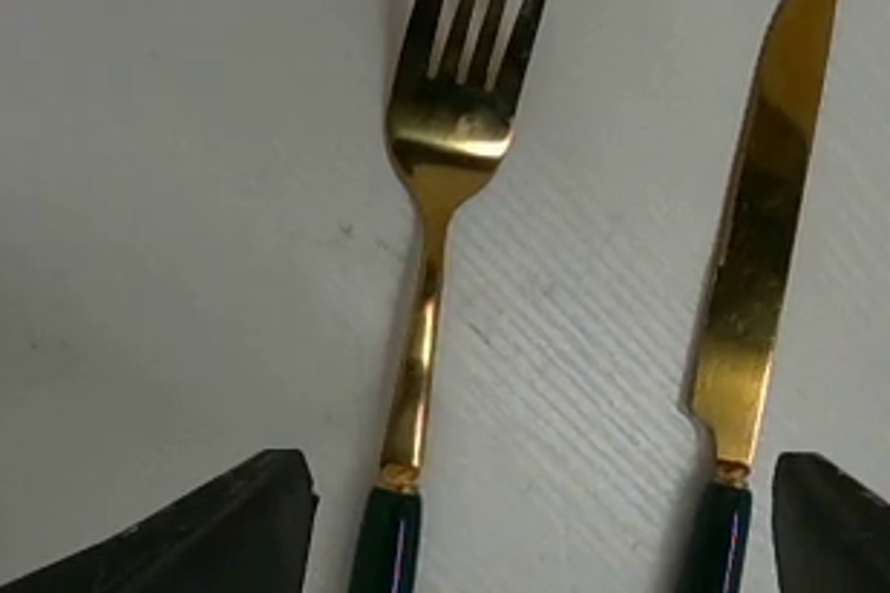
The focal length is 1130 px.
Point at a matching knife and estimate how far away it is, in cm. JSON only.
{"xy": [753, 280], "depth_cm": 23.3}
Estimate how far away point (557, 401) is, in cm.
22.0
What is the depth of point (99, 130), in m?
0.18
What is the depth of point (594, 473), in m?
0.22
